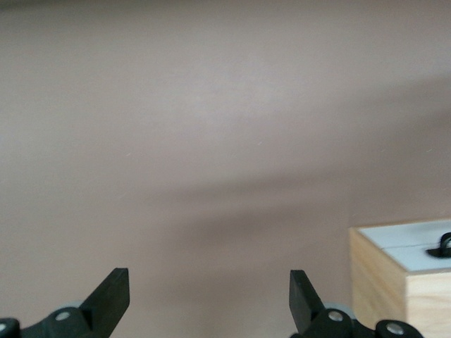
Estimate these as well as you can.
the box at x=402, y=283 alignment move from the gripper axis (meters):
0.271 right / 0.125 down
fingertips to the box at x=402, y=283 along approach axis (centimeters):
23.1
